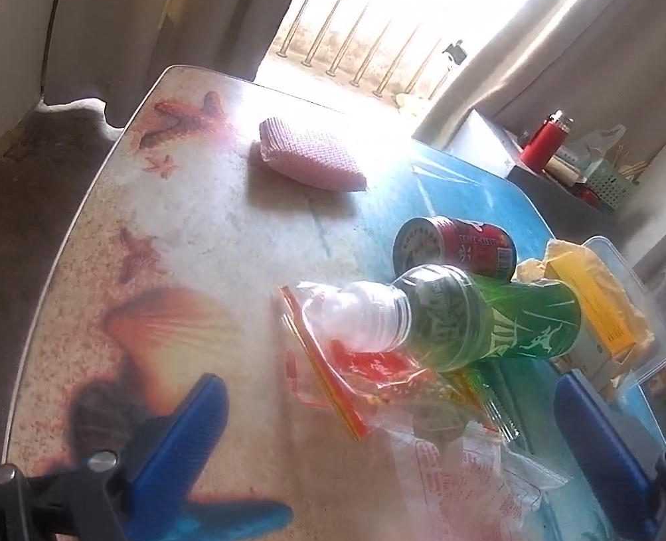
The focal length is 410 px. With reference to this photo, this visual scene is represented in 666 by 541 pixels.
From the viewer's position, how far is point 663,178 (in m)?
1.142

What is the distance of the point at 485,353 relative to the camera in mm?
252

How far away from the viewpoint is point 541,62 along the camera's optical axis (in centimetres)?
106.4

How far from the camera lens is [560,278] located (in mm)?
341

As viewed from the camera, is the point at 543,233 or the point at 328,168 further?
the point at 543,233

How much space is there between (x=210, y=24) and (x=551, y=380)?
42.31 inches

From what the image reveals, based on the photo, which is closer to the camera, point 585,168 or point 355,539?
point 355,539

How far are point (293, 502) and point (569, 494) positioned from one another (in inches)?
8.69

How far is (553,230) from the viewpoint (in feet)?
3.924

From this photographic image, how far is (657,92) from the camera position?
1047mm

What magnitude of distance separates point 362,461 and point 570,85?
139.3 cm

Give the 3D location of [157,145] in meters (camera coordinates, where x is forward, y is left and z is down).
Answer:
(0.326, 0.157, -0.108)

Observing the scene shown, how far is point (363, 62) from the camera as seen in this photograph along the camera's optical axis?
2.063 metres

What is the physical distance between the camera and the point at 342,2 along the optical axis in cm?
180.6

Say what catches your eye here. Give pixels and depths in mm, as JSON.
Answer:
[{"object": "green bottle", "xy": [457, 317], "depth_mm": 235}]

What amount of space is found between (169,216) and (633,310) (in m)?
0.444

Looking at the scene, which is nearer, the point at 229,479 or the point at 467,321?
the point at 229,479

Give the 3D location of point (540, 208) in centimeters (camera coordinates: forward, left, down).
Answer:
(112.7, -62.5, -19.2)
